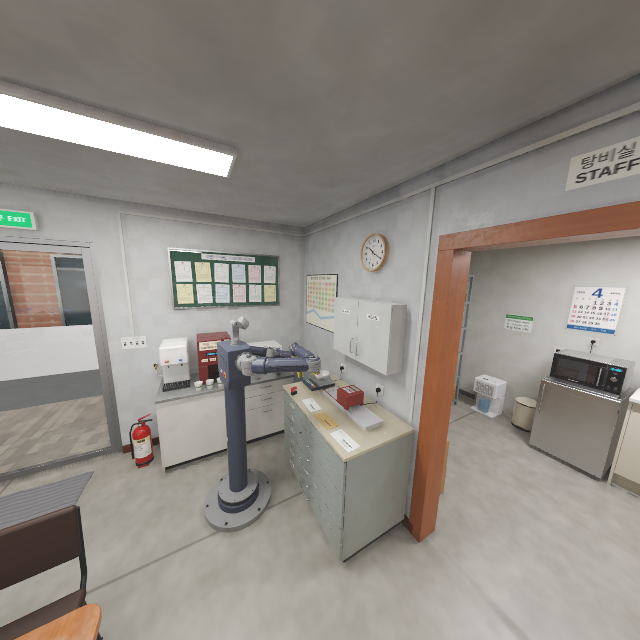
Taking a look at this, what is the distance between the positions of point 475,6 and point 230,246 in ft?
8.119

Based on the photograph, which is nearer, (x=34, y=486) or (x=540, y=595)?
(x=540, y=595)

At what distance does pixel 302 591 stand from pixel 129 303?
2679 mm

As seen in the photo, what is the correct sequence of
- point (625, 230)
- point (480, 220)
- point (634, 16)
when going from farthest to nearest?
point (480, 220) > point (625, 230) > point (634, 16)

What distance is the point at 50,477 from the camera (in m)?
2.105

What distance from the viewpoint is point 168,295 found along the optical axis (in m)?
2.385

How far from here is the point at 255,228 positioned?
2683mm

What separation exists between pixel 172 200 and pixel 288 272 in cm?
138.8

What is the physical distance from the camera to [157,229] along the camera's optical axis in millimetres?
2254

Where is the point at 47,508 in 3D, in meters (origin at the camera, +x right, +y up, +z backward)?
(-2.197, -1.520, -1.819)

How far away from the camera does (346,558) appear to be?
1.488m

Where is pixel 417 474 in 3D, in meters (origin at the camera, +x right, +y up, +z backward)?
(0.698, -1.106, -1.615)

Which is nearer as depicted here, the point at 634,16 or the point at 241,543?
the point at 634,16

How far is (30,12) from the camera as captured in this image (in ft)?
2.005

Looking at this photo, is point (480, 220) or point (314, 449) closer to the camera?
point (480, 220)

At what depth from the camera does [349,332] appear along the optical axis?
6.530ft

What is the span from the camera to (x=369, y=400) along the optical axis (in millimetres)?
1981

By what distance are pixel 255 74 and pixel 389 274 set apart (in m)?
1.325

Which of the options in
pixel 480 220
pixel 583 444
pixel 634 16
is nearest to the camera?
pixel 634 16

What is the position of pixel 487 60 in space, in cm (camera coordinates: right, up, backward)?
(52.9, 82.0, -71.3)

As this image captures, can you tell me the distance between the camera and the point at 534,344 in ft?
9.880

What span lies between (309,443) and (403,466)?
707mm

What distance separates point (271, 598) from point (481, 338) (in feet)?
12.665
